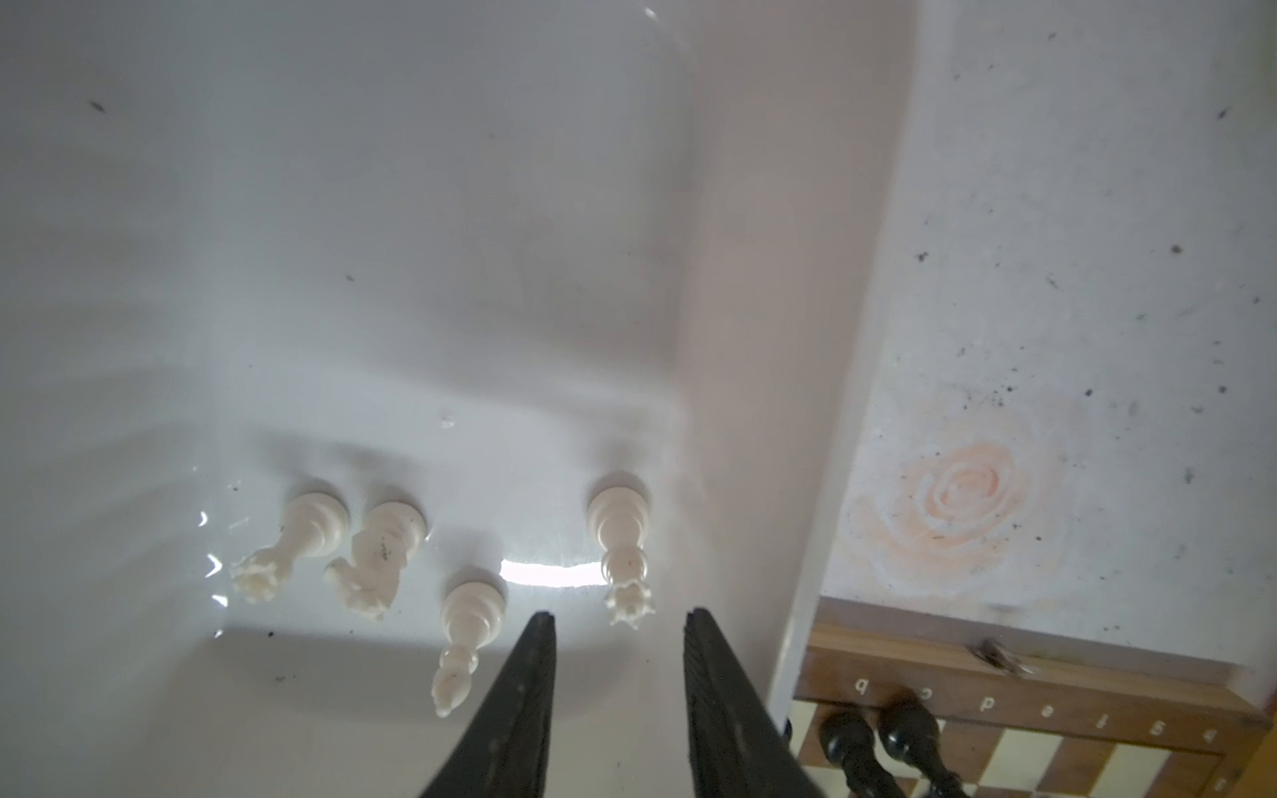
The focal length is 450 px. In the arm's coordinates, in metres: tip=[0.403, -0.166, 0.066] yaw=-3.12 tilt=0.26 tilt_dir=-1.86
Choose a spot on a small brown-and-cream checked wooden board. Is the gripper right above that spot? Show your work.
Small brown-and-cream checked wooden board: pixel (1008, 763)
Where the gripper would land: (606, 528)
Offset right in the image ≈ 0.150 m
Offset up in the image ≈ -0.096 m
Image right, in the arm's axes = (cos(yaw), sin(yaw)) = (cos(-3.12), sin(-3.12)) = (-1.000, -0.022)
Image up, in the arm's axes = (-sin(yaw), cos(yaw)) = (0.022, -1.000)
Move = offset right * image right + offset up * image up = 0.150 * (-1.000, -0.022) + (-0.096) * (0.022, -1.000) = (-0.152, 0.093) m
Target = tip + move = (0.403, -0.166) + (-0.152, 0.093) = (0.251, -0.073) m
Length of the move = sqrt((-0.152)^2 + 0.093^2) = 0.178 m
Lined up (within 0.02 m)? 0.178 >= 0.02, so no
